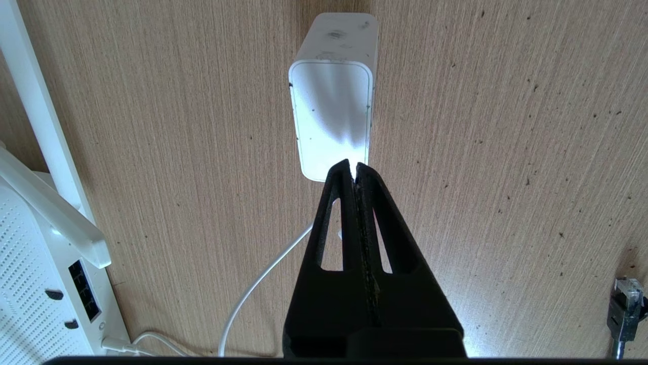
Is it the case that the point at [334, 96] lies farther from the camera than the white router at [30, 303]? Answer yes or no.

no

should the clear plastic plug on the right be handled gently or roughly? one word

gently

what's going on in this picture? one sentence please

a black two-fingered gripper points at a white rounded block on a wood-grain surface, with a white perforated device at the left and a cable connector at the right.

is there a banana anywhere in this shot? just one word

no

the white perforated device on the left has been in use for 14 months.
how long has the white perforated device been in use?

14 months

